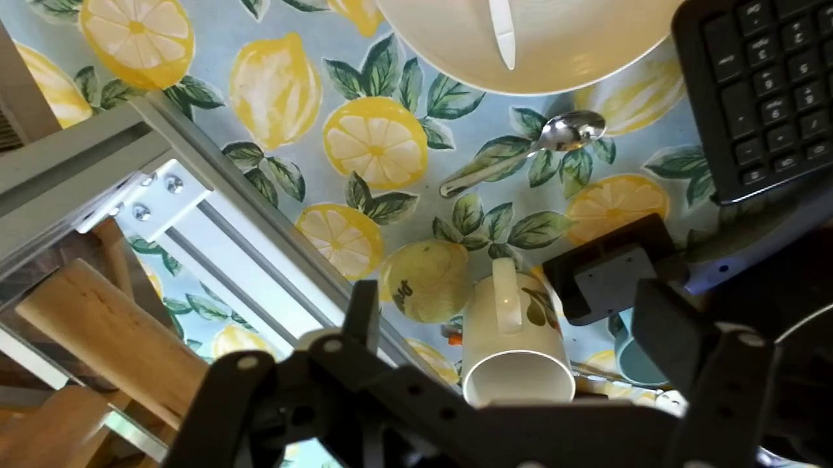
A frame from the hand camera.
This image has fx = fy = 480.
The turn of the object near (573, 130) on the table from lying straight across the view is 35 deg.
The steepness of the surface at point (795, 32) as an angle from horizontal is 8 deg.
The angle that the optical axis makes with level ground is 59 deg.
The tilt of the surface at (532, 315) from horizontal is 89 deg.
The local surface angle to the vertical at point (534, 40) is 66 deg.
